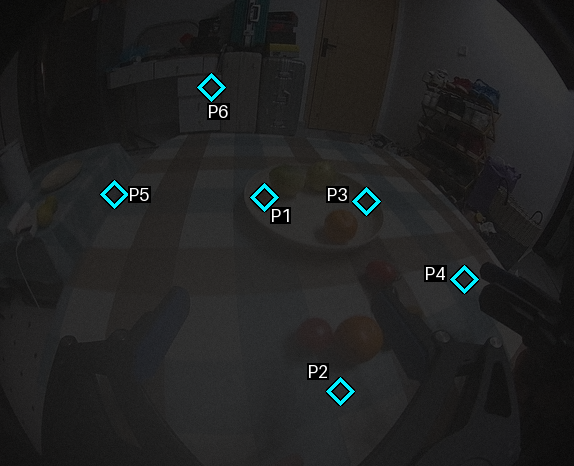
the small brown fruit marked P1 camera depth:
292mm
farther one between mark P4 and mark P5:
Mark P5
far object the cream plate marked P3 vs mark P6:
Mark P6
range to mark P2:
137mm
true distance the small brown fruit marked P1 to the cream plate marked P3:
162mm
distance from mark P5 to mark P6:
1190mm
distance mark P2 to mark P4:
252mm
